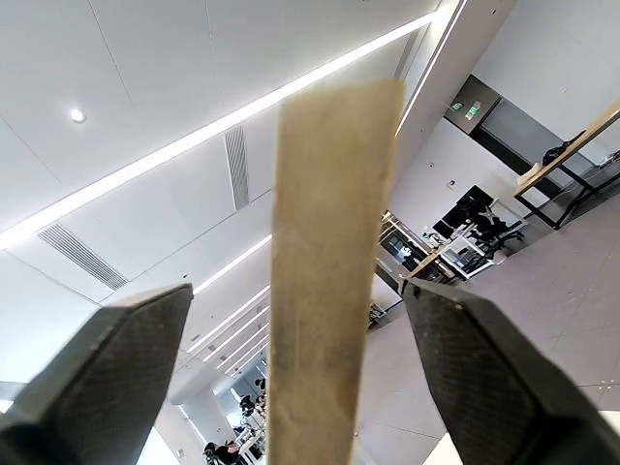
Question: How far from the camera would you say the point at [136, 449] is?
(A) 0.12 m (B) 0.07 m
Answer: B

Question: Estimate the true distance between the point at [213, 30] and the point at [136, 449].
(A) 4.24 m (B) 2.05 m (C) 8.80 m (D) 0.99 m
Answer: B

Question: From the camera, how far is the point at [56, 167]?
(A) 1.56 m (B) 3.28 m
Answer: A

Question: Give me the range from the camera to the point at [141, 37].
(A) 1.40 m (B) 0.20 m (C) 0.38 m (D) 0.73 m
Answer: A

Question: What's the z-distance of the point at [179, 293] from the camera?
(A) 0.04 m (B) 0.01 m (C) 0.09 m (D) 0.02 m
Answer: C

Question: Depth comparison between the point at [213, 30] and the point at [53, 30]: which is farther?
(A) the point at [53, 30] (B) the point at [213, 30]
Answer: B

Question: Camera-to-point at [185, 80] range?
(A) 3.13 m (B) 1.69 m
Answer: B

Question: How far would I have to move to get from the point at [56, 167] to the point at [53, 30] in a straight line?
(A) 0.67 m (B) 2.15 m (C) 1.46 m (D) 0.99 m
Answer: A

